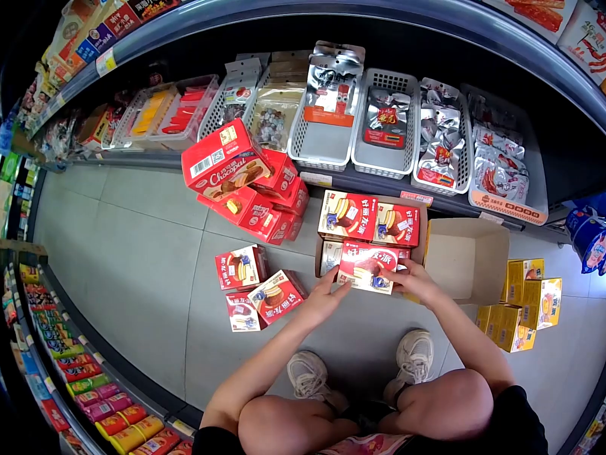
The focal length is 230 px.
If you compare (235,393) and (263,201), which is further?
(263,201)

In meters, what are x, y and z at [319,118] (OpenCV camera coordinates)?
(0.034, -0.240, 0.476)

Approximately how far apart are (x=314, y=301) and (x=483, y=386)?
275 millimetres

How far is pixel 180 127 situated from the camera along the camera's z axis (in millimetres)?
502

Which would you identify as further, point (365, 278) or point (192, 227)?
point (192, 227)

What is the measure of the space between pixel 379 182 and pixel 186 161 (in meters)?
0.371

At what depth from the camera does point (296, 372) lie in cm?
51.4

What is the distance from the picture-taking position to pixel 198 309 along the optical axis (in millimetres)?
670

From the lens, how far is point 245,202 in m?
0.386

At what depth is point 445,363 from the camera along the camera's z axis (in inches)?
19.31

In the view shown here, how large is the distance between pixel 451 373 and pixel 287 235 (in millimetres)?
451

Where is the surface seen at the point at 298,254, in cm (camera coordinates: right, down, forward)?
(-1.4, 7.6, 65.3)

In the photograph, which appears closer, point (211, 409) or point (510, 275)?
point (211, 409)

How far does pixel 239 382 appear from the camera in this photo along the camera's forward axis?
0.266 meters

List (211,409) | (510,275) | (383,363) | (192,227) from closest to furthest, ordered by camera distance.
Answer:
(211,409)
(510,275)
(383,363)
(192,227)

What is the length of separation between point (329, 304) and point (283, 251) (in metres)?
0.330

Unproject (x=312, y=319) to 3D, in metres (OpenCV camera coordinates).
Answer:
(0.012, 0.133, 0.322)

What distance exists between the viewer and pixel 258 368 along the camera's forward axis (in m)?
0.279

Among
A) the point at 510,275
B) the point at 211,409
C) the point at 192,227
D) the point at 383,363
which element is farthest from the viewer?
the point at 192,227

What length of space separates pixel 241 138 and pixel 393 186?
0.320 metres

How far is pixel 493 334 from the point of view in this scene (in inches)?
15.53

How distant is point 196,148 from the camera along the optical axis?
0.322m

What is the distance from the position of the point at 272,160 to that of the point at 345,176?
0.171 meters
